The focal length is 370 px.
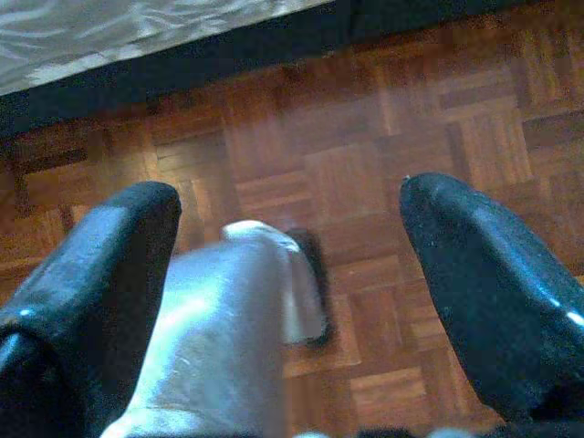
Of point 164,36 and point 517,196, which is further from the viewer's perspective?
point 517,196

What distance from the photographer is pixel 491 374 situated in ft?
0.217

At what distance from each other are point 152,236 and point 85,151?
0.702 metres

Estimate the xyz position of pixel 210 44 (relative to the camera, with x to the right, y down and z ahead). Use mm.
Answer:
(-123, -256, 550)

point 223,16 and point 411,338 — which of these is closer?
point 223,16

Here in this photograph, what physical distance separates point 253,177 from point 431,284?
0.595 meters

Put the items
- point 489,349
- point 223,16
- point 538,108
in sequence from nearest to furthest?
point 489,349, point 223,16, point 538,108

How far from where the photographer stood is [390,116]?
0.654m

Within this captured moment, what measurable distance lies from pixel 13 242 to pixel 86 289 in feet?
2.645

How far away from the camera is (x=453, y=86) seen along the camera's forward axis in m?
0.650

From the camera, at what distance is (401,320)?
2.214 ft

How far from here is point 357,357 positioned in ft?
2.242

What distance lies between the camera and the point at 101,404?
0.203 feet

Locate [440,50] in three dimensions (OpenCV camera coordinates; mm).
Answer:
(261, -289, 645)

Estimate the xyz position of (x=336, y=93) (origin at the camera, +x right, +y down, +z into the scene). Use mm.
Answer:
(78, -214, 649)

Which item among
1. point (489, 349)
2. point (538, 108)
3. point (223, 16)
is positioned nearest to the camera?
point (489, 349)

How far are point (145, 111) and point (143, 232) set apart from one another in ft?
2.173

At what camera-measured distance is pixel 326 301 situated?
2.211 ft

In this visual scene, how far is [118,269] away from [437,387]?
758 mm

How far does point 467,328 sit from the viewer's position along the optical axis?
7.2 centimetres

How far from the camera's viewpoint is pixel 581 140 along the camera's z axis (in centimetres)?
65.5

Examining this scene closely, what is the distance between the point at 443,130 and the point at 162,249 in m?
0.663
